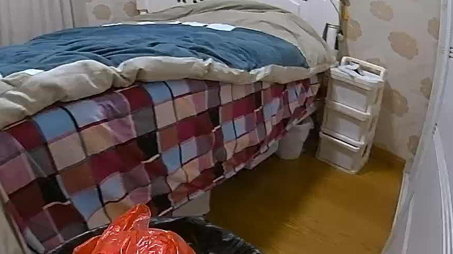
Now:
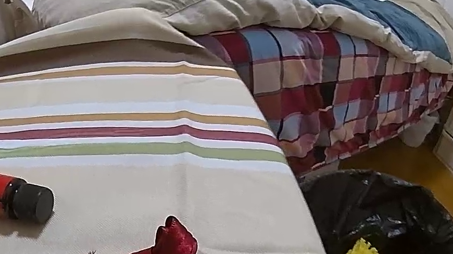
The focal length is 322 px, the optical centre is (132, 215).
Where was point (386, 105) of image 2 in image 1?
[233, 132]
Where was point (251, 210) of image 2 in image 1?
out of view
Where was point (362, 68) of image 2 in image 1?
[186, 108]
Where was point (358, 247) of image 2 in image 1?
out of view
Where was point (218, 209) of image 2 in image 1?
out of view
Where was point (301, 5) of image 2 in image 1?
[95, 72]
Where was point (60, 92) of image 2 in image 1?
out of view
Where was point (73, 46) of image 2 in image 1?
out of view
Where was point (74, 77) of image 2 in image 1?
out of view
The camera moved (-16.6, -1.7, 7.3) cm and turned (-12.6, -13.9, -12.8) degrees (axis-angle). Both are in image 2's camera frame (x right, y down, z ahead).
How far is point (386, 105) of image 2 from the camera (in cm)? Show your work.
Match in image 1: (233, 132)
Lens distortion: too large to triangulate
Depth by eye ~ 69.5 cm
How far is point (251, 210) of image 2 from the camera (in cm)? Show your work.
Match in image 1: out of view, so can't triangulate
Depth by eye ~ 16.3 cm
